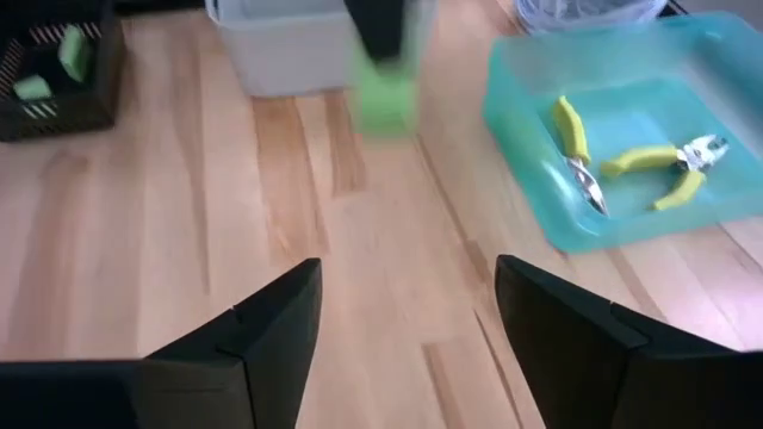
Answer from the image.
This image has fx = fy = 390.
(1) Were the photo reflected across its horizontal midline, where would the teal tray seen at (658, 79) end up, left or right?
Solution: right
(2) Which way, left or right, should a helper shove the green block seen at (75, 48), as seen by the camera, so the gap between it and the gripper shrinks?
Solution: right
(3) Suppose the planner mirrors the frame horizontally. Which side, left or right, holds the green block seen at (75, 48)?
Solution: right
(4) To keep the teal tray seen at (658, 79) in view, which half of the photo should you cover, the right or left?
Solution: left
